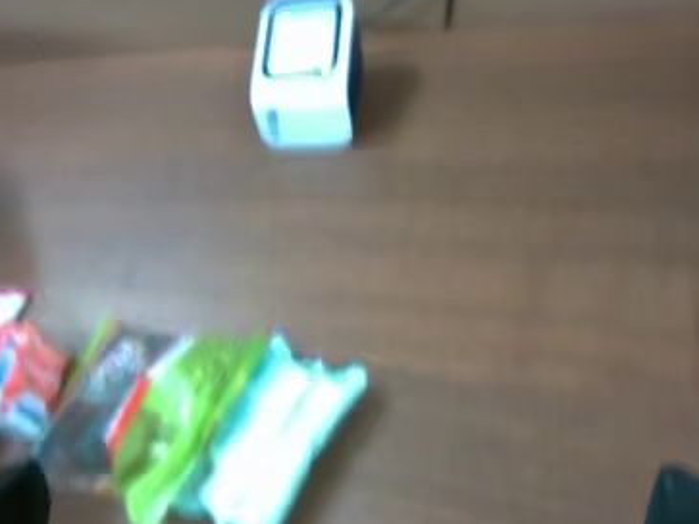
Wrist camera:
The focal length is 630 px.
Estimate how much forward motion is left before the fingertips come level with the green packet seen at (191, 397).
A. 19 cm
B. 38 cm
C. 54 cm
D. 27 cm
-> D. 27 cm
Left/right offset of the green packet seen at (191, 397) with respect to the end effector?
A. 10 cm to the left
B. 10 cm to the right
-> A. 10 cm to the left
